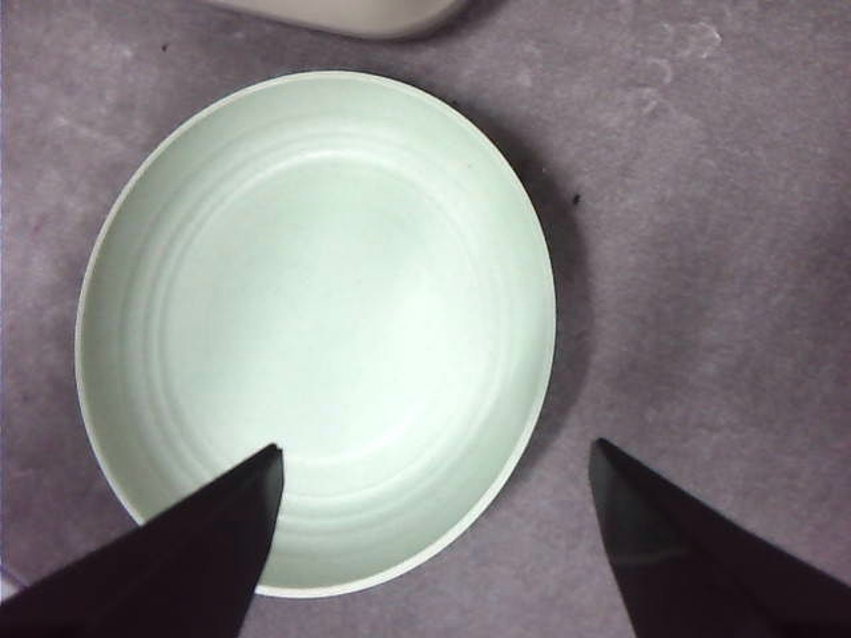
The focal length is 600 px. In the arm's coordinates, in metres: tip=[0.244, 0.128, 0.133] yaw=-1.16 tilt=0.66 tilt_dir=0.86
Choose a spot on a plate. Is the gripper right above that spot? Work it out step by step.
Plate: pixel (321, 266)
Spot straight below the gripper: (514, 456)
Error right in the image ≈ -0.085 m
Error up in the image ≈ 0.077 m
Image right, in the arm's axes = (cos(yaw), sin(yaw)) = (cos(-1.16), sin(-1.16)) = (0.399, -0.917)
Image up, in the arm's axes = (-sin(yaw), cos(yaw)) = (0.917, 0.399)
Move = error right · image right + error up · image up = -0.085 · (0.399, -0.917) + 0.077 · (0.917, 0.399) = (0.037, 0.109) m
Target = tip + move = (0.244, 0.128) + (0.037, 0.109) = (0.281, 0.237) m
Distance to move = √(0.037² + 0.109²) = 0.115 m
Lined up (within 0.02 m)? 0.115 ≥ 0.02, so no
